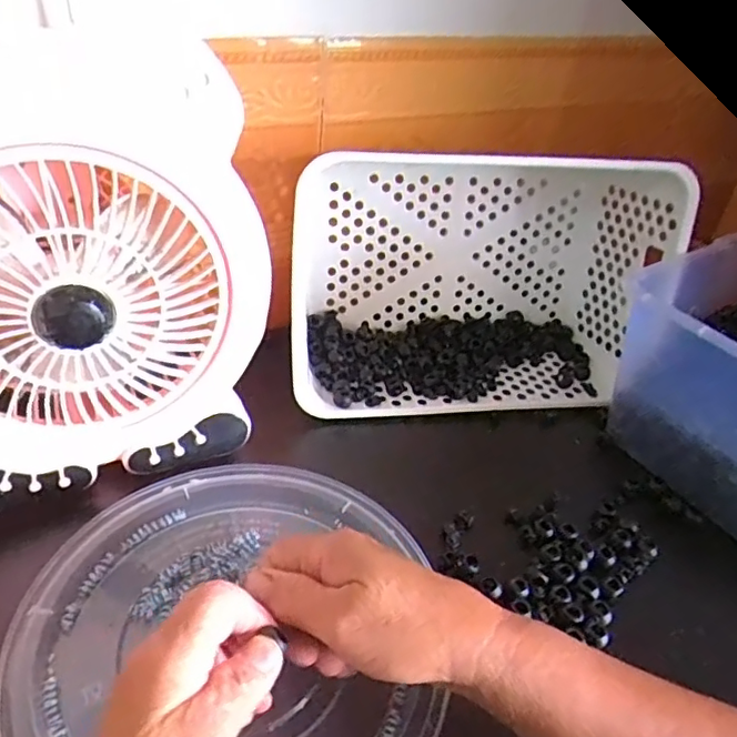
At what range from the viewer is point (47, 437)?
0.407 meters

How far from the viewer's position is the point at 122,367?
1.318 ft

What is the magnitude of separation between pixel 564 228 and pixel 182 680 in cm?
52.6

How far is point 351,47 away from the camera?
19.59 inches

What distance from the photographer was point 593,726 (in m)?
0.269

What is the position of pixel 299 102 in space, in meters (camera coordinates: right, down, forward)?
(-0.057, -0.217, 0.509)

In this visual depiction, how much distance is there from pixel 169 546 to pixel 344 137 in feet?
1.196

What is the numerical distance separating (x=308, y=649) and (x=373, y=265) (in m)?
0.359

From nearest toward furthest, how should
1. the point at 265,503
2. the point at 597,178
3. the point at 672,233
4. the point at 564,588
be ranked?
the point at 564,588 < the point at 265,503 < the point at 672,233 < the point at 597,178

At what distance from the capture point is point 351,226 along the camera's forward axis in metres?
0.561

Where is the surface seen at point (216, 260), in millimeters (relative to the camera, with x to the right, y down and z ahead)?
(-97, -69, 400)

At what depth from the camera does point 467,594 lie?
29.6 centimetres

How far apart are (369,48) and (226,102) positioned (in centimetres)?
19.2

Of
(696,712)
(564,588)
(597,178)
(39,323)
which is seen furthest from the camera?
(597,178)

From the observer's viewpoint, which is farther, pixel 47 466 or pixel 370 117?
pixel 370 117

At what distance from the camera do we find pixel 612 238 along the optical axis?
1.963 ft

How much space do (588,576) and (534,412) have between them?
6.20 inches

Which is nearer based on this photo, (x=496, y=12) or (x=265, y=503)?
(x=265, y=503)

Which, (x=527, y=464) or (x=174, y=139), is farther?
(x=527, y=464)

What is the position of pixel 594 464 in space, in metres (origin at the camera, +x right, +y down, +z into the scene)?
(0.190, 0.081, 0.523)

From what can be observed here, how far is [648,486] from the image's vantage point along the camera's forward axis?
0.498m

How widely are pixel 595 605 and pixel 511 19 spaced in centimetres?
63.1

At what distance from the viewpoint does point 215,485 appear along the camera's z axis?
1.432 ft
